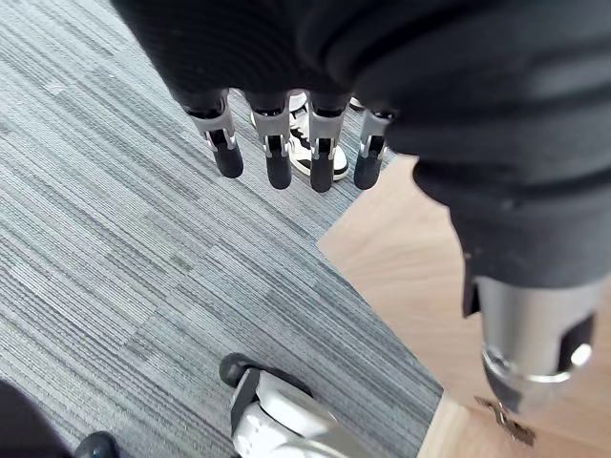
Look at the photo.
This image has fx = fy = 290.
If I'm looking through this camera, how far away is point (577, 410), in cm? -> ~33.6 cm
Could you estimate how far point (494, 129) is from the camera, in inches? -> ~1.6 in
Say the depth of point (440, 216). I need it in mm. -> ~301 mm
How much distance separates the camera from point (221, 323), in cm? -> ~57.6 cm
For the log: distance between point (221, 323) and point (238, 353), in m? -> ~0.067 m
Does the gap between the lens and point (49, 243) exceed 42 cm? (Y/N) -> Y
